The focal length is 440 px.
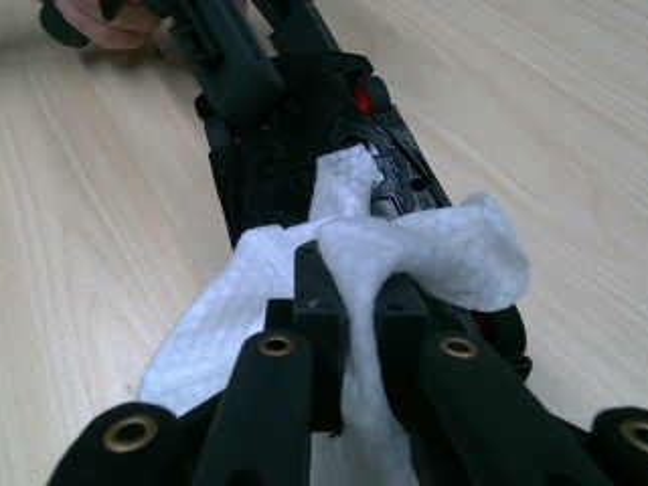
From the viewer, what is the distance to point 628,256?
16.0 cm

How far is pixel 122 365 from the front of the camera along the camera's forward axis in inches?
5.56

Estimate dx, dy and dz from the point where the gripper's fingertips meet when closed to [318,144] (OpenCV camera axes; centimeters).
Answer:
(-0.4, -3.9, 3.5)

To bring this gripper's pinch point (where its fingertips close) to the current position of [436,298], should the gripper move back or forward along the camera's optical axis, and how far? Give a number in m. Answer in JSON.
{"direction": "back", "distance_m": 0.018}

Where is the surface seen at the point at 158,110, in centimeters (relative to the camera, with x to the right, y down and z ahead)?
(-8.1, -6.5, 21.1)

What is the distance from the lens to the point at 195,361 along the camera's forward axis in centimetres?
8.6

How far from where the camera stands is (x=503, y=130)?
197 mm

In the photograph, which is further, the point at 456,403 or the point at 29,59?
the point at 29,59

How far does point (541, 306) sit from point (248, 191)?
0.106m

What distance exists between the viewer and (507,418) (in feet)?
0.177

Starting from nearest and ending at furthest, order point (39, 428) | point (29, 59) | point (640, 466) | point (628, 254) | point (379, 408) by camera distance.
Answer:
point (640, 466) < point (379, 408) < point (39, 428) < point (628, 254) < point (29, 59)

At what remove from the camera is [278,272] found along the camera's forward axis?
0.094m

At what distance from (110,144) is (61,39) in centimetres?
7.4

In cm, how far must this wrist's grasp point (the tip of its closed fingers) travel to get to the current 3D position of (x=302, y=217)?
3.5

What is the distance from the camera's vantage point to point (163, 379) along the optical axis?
8.5 cm

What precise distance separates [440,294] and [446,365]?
0.101 ft

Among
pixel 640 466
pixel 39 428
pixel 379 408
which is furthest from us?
pixel 39 428

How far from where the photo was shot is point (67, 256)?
165 mm

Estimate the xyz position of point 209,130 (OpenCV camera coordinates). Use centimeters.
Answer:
(-4.1, -4.0, 15.6)

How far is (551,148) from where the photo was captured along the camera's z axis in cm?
19.0

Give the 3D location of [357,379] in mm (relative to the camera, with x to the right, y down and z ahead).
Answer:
(5, 23, 74)

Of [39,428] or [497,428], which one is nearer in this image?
[497,428]

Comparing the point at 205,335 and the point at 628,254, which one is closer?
the point at 205,335

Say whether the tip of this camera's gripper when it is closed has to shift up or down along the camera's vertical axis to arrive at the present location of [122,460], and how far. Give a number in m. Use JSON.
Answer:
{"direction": "down", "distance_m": 0.019}

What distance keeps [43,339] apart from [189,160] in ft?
0.299

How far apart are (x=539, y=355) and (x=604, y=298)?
0.032 meters

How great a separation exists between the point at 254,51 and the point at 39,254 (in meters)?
0.115
